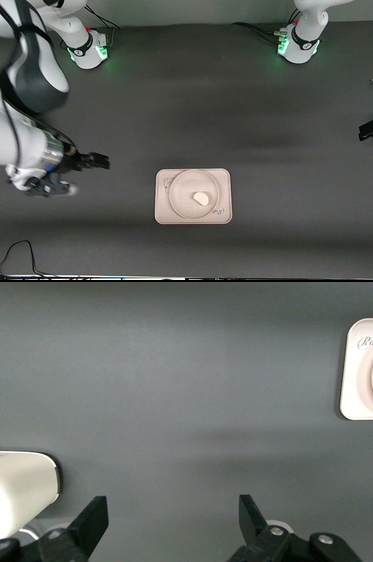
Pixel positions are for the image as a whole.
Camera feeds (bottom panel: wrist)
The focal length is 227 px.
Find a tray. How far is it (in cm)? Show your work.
Position in the image: (353, 393)
Edges: (356, 322), (356, 420)
Apparent span = 420 - 322 = 98 px
True span ≈ 21.5 cm
Distance from the camera = focal length * true span / apparent span = 227 * 21.5 / 98 = 49.8 cm
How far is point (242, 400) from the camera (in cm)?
51.9
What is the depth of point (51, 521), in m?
0.58
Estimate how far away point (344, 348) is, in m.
0.50
